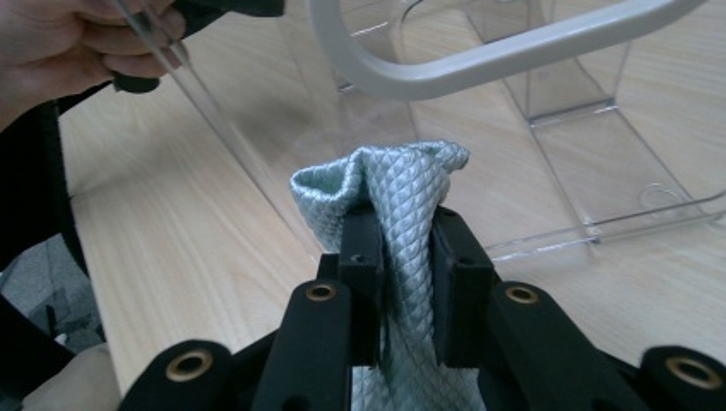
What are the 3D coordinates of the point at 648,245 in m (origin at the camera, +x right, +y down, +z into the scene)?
(0.109, 0.015, 0.141)

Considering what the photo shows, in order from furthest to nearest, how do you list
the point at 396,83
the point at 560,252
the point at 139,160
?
the point at 139,160
the point at 560,252
the point at 396,83

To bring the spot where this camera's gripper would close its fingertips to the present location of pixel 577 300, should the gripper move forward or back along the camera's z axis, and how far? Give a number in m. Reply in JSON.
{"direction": "forward", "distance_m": 0.024}

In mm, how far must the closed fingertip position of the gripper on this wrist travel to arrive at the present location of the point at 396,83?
47

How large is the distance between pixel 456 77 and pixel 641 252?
0.321 ft

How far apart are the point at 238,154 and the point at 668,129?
243 millimetres

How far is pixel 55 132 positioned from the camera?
0.259m

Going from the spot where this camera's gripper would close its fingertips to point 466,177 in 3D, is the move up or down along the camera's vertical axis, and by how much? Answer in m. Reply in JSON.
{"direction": "up", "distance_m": 0.021}

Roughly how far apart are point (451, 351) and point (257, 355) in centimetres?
3.8

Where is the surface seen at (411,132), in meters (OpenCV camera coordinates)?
(0.029, -0.043, 0.220)

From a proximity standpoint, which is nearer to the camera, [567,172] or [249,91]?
[567,172]

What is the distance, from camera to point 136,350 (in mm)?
180

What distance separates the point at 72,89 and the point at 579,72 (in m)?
0.286

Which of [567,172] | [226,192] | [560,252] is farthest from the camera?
[226,192]

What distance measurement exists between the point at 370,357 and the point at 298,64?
0.951 ft

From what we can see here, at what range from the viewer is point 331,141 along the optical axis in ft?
0.778

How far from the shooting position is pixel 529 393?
0.050 metres

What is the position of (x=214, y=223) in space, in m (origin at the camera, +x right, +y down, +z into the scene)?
(-0.088, 0.011, 0.221)

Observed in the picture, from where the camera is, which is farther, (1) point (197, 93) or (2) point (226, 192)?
(1) point (197, 93)

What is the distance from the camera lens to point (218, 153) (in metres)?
0.267

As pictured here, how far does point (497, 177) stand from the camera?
18.2 centimetres

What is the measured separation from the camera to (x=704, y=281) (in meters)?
0.128

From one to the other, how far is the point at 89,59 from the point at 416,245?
0.699 feet

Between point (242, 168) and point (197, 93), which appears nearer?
point (242, 168)

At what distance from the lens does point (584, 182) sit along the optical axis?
0.165m

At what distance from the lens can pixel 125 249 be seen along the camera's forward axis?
0.230m

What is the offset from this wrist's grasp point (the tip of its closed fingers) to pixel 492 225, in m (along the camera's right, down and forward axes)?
(0.049, 0.002, 0.054)
